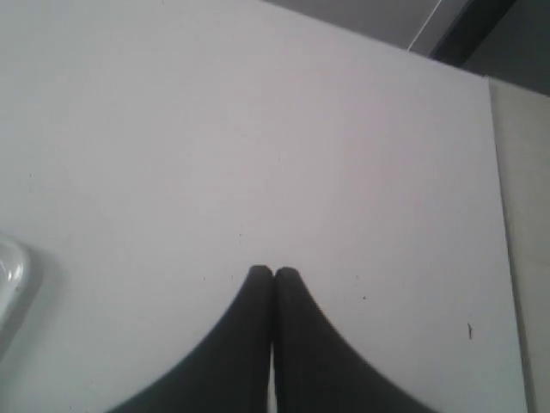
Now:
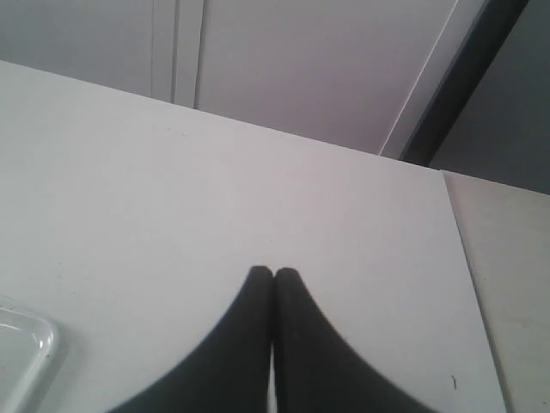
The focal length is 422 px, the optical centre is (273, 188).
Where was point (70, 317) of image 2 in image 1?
[44, 242]
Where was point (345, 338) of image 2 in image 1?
[356, 278]
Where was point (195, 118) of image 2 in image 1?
out of view
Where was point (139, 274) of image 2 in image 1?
[125, 193]
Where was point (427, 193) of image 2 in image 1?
[467, 107]
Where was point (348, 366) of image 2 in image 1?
on the gripper
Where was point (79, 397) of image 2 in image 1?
[55, 335]
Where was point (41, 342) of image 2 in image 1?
[10, 272]
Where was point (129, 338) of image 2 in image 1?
[112, 269]
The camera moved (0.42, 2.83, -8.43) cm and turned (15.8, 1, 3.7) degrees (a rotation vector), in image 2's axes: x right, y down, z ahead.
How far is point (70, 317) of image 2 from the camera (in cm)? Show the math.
Same point in image 1: (44, 242)
Lens distortion: small
Corrected for the turn = (44, 242) rotated by (-15.8, -1, -3.7) degrees = (23, 386)
Disparity in y = 386 - 317 = 69 px
Pixels from centre = 386 - 188 = 198 px
Depth = (focal length × move down - pixels from centre × move ahead) / disparity = (422 × 2.83 - 198 × (-8.43)) / 69 = (1194.26 - (-1669.14)) / 69 = 2863.4 / 69 = 41.5 cm
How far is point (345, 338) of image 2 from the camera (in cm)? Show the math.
Same point in image 1: (356, 278)
Lens distortion: small
Corrected for the turn = (356, 278) rotated by (-15.8, -1, -3.7) degrees = (367, 404)
Disparity in y = 404 - 338 = 66 px
Pixels from centre = 404 - 188 = 216 px
Depth = (focal length × move down - pixels from centre × move ahead) / disparity = (422 × 2.83 - 216 × (-8.43)) / 66 = (1194.26 - (-1820.88)) / 66 = 3015.14 / 66 = 45.7 cm
